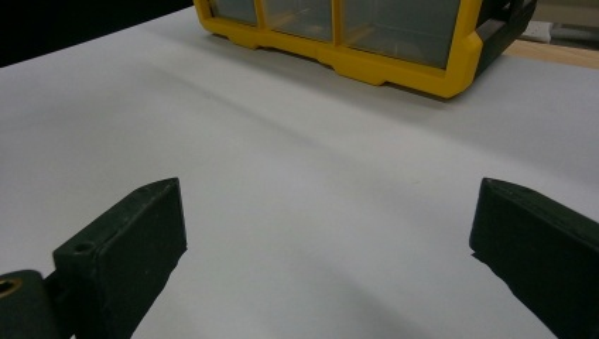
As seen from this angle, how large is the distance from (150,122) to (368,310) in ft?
0.838

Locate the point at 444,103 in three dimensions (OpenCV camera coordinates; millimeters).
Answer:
(123, -56, 257)

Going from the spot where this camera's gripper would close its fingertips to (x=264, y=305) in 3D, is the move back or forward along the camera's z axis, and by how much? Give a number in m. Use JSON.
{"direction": "forward", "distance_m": 0.035}

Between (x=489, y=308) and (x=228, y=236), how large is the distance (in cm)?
13.6

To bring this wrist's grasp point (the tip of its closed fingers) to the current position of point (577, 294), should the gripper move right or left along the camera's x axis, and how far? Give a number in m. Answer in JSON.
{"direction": "right", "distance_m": 0.046}

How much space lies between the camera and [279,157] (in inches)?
9.03

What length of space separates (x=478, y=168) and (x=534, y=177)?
3.1cm

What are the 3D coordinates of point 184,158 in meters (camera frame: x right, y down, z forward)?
(-0.090, -0.009, 0.243)

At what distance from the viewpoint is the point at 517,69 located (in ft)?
0.937

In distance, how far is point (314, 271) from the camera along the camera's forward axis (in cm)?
15.7

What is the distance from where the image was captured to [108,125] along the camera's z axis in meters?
0.299

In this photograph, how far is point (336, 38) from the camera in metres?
0.304

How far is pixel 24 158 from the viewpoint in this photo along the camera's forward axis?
27.0cm

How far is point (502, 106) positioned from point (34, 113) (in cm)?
46.6

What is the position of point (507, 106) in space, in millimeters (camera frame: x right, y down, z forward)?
(168, -51, 243)

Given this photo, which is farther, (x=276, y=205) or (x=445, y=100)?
(x=445, y=100)

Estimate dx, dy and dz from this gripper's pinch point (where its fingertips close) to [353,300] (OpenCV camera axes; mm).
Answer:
(17, 53, 32)

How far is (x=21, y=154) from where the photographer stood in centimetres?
27.6

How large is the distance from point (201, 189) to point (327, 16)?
0.702ft

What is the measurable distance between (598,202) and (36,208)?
1.175ft

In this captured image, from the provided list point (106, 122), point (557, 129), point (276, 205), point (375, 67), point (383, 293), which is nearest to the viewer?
point (383, 293)

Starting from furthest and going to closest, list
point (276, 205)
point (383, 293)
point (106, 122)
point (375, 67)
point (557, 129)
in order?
point (106, 122) → point (375, 67) → point (557, 129) → point (276, 205) → point (383, 293)

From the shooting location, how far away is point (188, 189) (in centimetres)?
21.5

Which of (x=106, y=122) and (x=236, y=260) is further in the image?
(x=106, y=122)

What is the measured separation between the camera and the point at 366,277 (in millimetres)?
152

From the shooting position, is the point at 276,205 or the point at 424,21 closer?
the point at 276,205

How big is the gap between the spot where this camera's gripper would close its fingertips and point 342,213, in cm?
7.5
